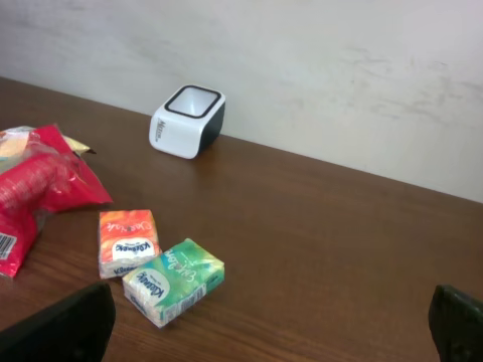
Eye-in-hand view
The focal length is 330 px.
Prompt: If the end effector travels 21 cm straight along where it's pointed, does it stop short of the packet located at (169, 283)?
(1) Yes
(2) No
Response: (2)

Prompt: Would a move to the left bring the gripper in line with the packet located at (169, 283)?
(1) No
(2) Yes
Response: (2)

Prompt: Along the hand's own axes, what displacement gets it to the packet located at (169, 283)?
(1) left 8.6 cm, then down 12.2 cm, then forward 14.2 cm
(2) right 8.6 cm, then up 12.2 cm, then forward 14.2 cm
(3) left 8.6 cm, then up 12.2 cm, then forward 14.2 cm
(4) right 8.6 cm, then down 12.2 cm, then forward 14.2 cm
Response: (1)

